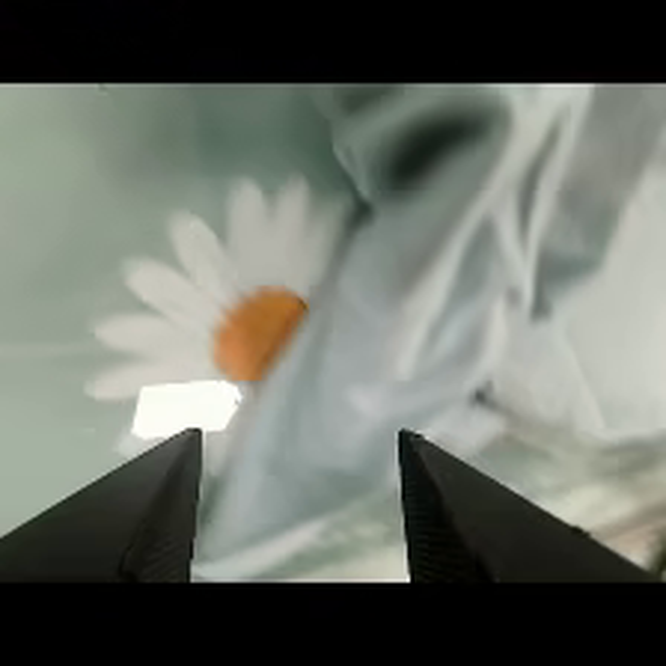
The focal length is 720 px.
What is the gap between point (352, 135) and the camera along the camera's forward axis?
24.3cm

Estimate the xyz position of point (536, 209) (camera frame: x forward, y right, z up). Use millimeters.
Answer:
(308, 98, 58)

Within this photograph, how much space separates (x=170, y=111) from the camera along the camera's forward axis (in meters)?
0.208

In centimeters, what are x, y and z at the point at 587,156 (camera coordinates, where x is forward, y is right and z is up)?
(31.2, 12.1, 8.2)

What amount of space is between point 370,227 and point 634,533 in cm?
39.4

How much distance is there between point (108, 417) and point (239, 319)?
5.5 cm

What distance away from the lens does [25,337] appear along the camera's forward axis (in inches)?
8.36

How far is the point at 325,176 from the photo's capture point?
0.800 ft

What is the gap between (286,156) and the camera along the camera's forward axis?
233 mm

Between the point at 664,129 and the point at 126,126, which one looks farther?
the point at 664,129

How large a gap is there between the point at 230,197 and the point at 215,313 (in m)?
0.040

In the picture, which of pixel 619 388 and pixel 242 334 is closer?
pixel 242 334

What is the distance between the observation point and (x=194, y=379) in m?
0.252

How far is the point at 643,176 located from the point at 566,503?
0.216 meters

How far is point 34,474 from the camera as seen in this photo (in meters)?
0.235

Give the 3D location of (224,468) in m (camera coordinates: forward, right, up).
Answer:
(0.278, -0.033, -0.048)

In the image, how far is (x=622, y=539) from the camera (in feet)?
1.732

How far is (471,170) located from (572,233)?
7.9 cm

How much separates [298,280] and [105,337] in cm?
7.1

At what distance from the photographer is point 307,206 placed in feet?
0.804

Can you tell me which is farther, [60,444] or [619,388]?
[619,388]
